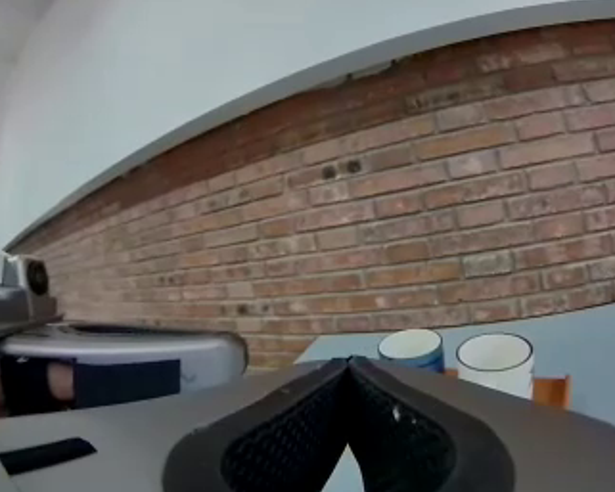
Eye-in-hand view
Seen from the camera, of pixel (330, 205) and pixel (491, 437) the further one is pixel (330, 205).
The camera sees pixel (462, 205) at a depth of 60 cm.
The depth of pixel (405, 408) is 8 cm.
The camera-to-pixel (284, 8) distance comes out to 57 cm.
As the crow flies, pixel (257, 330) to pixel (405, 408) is 91 cm.
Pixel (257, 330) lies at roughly 93 cm from the camera.
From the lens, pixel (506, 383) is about 22 cm away.
